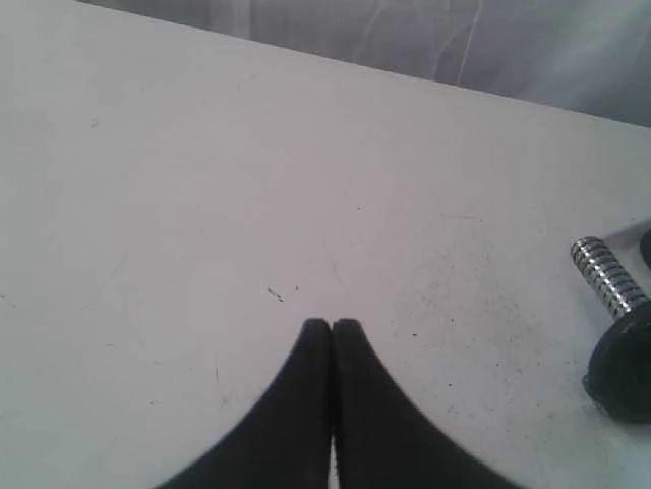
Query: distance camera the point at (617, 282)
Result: Roughly 33.9 cm.
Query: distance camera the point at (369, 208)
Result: Roughly 42.0 cm.
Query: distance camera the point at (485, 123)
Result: Roughly 62.0 cm.
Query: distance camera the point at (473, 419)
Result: Roughly 27.5 cm.
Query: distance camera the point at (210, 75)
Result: Roughly 58.1 cm.
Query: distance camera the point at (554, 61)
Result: Roughly 70.3 cm.
